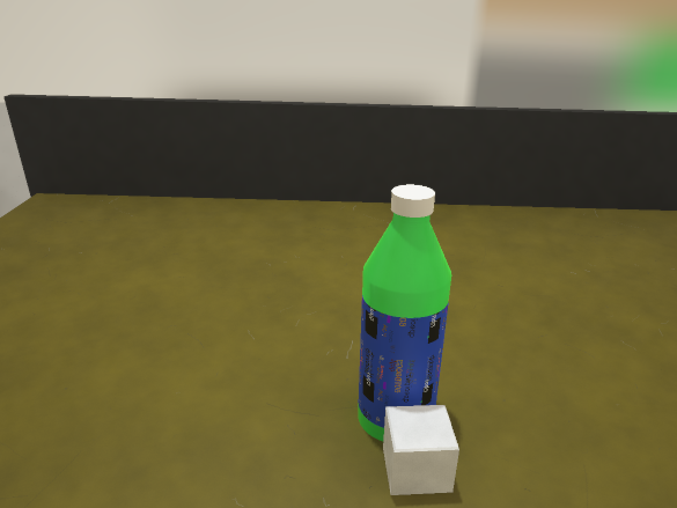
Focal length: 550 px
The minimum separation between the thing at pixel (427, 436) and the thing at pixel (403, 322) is 0.005 m.
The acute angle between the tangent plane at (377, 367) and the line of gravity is 0°.
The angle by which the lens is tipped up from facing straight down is 64°.
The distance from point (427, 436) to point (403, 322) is 0.084 m.
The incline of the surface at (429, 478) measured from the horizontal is 90°.
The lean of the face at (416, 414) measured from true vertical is 90°.
